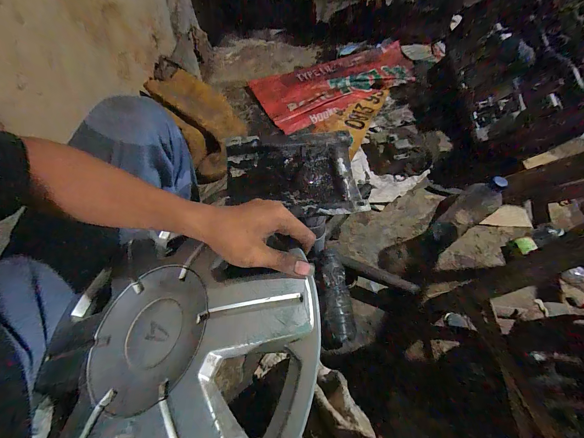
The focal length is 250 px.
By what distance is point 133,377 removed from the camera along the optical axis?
0.820 feet

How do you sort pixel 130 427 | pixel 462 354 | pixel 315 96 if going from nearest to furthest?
1. pixel 130 427
2. pixel 462 354
3. pixel 315 96

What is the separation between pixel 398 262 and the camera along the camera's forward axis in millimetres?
806

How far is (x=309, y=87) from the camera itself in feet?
4.07

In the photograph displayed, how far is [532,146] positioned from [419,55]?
0.89 meters

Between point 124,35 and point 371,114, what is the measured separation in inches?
37.99

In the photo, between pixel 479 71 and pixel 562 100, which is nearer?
pixel 562 100

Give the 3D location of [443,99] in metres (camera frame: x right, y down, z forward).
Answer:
(0.615, -0.486, 1.021)

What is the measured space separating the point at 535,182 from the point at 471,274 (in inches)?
17.03

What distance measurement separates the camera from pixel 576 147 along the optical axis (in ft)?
2.56

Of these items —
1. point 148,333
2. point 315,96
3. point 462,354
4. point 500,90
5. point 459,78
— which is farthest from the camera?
point 315,96

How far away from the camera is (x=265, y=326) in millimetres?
233

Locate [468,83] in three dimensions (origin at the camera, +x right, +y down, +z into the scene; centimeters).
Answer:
(65.1, -49.9, 92.7)

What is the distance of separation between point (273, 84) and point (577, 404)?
1.34 m

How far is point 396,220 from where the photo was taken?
2.893ft

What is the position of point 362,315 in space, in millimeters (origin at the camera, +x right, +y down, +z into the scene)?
(203, 279, 724)

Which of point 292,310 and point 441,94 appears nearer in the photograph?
point 292,310

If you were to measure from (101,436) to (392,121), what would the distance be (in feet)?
3.97

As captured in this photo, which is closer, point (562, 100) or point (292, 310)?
point (292, 310)

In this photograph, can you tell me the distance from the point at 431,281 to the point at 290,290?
2.265ft

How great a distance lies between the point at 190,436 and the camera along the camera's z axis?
0.20 m

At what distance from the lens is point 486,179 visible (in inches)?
34.58

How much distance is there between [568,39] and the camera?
717 mm
